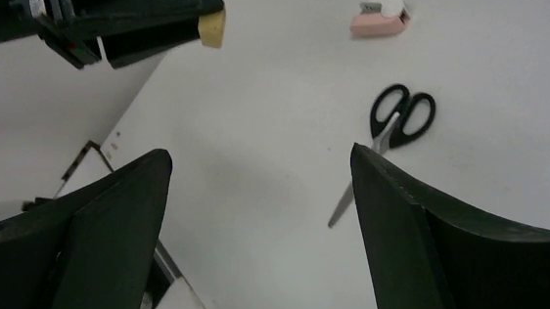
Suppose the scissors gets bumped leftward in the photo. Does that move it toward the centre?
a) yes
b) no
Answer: a
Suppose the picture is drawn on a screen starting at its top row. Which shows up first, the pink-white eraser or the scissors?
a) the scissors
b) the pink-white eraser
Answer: b
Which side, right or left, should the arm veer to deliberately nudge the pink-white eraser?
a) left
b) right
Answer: b
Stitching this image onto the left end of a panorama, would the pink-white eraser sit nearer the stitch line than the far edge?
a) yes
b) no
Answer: a
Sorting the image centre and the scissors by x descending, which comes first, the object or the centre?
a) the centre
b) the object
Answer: b
